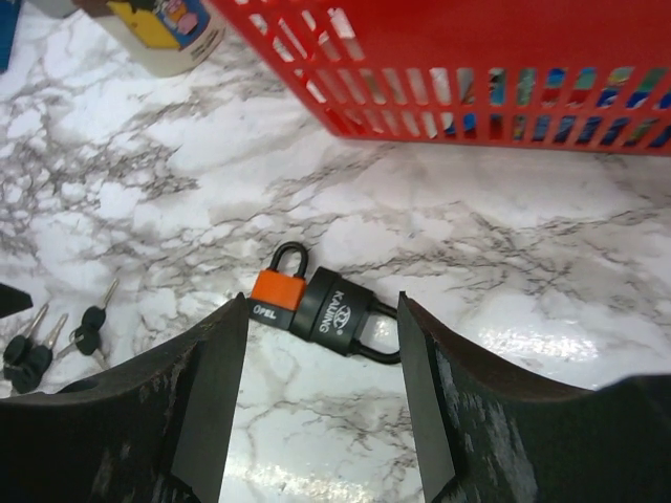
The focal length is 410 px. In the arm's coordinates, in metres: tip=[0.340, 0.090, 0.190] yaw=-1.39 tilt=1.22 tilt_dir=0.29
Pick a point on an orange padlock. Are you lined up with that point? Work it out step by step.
Orange padlock: pixel (280, 290)
Going straight down, the gripper lands at: (397, 352)
Offset right in the image: about -0.086 m
Offset up in the image: about 0.048 m
Image right, in the arm's axes = (cos(yaw), sin(yaw)) = (cos(-1.39), sin(-1.39)) = (0.180, -0.984)
Image up, in the arm's axes = (-sin(yaw), cos(yaw)) = (0.984, 0.180)
Move = offset right * image right + offset up * image up = -0.086 * (0.180, -0.984) + 0.048 * (0.984, 0.180) = (0.032, 0.093) m
Goal = tip + move = (0.340, 0.090) + (0.032, 0.093) = (0.372, 0.183) m
Distance to move = sqrt(0.032^2 + 0.093^2) = 0.098 m
Lined up (within 0.02 m)? 0.098 >= 0.02, so no
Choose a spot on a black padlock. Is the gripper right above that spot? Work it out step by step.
Black padlock: pixel (337, 314)
Going straight down, the gripper lands at: (397, 352)
Offset right in the image: about -0.038 m
Offset up in the image: about 0.025 m
Image right, in the arm's axes = (cos(yaw), sin(yaw)) = (cos(-1.39), sin(-1.39)) = (0.180, -0.984)
Image up, in the arm's axes = (-sin(yaw), cos(yaw)) = (0.984, 0.180)
Move = offset right * image right + offset up * image up = -0.038 * (0.180, -0.984) + 0.025 * (0.984, 0.180) = (0.018, 0.042) m
Goal = tip + move = (0.340, 0.090) + (0.018, 0.042) = (0.358, 0.132) m
Distance to move = sqrt(0.018^2 + 0.042^2) = 0.046 m
Lined up (within 0.02 m)? 0.046 >= 0.02, so no
